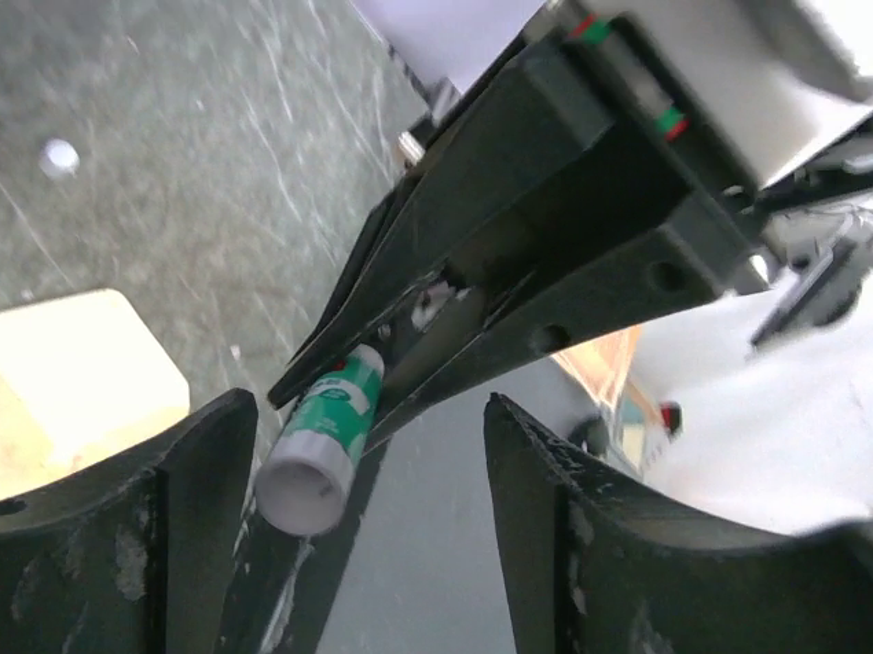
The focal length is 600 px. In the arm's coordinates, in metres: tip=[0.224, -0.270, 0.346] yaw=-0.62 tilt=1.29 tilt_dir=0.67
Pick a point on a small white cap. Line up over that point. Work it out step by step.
Small white cap: pixel (61, 157)
Spot straight below the gripper: (360, 404)
Gap right in the picture ≈ -0.016 m
Gap up in the picture ≈ 0.211 m
Picture right, in the arm's axes = (cos(yaw), sin(yaw)) = (cos(-0.62), sin(-0.62)) = (0.814, -0.581)
Picture up, in the arm's axes = (-sin(yaw), cos(yaw)) = (0.581, 0.814)
Move = gap right * picture right + gap up * picture up = -0.016 * (0.814, -0.581) + 0.211 * (0.581, 0.814) = (0.110, 0.181) m
Target = tip + move = (0.224, -0.270) + (0.110, 0.181) = (0.334, -0.089) m
Distance to move = sqrt(0.110^2 + 0.181^2) = 0.212 m
Lined up before the move (within 0.02 m)? 0.212 >= 0.02, so no
